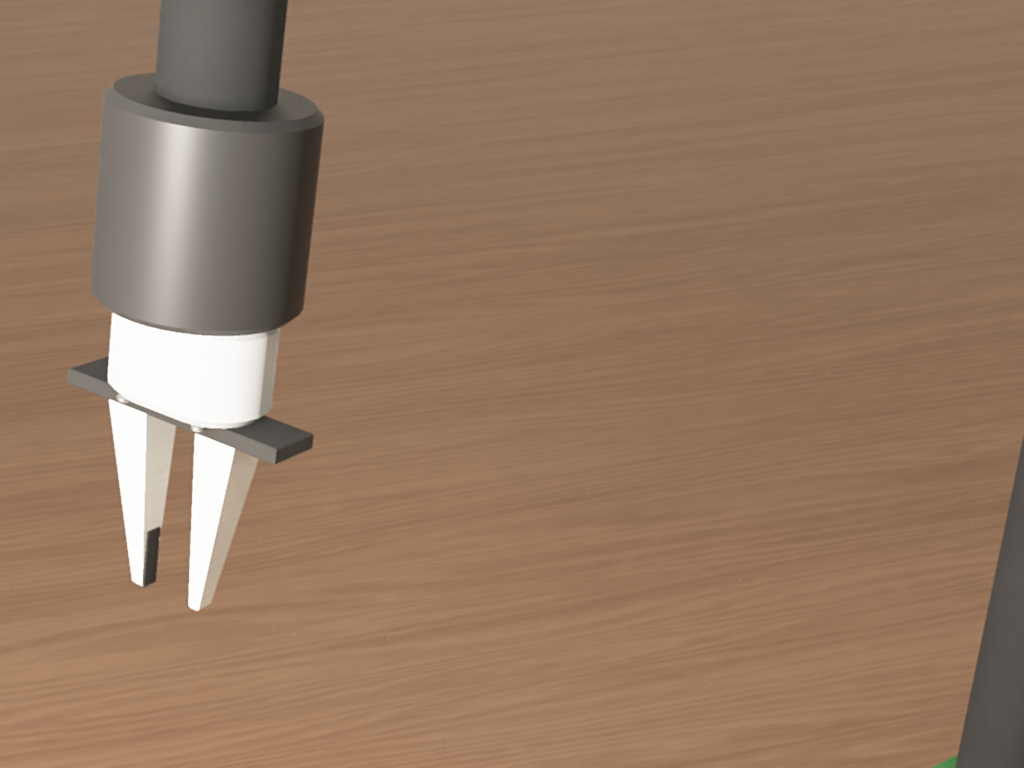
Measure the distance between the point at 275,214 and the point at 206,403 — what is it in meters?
0.072

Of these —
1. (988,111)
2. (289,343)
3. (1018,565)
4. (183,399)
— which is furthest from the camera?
(988,111)

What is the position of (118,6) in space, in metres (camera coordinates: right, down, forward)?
(-0.534, -0.513, 2.422)

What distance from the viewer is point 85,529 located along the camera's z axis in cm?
123.0

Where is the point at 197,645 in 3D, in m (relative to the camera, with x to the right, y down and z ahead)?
(-0.195, 0.162, 1.107)

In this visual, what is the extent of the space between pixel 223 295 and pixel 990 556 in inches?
29.17

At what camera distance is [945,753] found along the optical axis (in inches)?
39.64

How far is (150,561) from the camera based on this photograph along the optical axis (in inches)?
26.21

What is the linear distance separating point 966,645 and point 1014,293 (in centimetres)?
54.3

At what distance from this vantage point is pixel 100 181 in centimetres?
59.5

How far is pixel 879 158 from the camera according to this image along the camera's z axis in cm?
186.3

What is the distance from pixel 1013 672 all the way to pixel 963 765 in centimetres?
6.0

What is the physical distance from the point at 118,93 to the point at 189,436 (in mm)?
783

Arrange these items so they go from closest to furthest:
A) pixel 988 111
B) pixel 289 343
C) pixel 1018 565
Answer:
1. pixel 1018 565
2. pixel 289 343
3. pixel 988 111

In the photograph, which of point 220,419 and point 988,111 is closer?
point 220,419

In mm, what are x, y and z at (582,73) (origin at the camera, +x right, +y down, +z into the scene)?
(84, -371, 2133)

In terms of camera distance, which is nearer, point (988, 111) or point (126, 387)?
point (126, 387)

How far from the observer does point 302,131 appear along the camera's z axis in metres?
0.585

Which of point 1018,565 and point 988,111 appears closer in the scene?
point 1018,565

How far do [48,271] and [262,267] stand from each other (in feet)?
3.575

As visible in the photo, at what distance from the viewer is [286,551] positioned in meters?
1.202

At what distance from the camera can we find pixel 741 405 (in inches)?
54.33

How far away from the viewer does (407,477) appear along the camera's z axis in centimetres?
128.8
